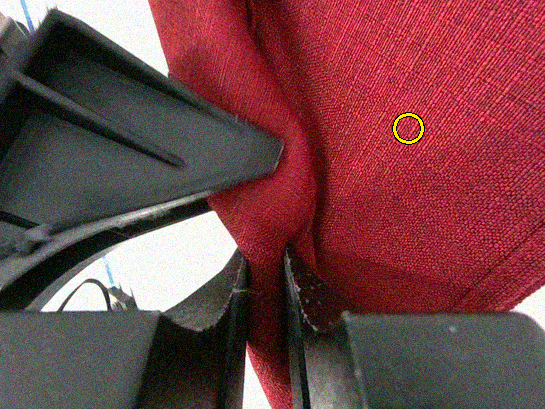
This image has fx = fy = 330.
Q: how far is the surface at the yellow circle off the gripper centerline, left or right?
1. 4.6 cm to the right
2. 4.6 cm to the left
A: 1
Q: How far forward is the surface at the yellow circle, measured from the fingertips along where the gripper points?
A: 0.5 cm
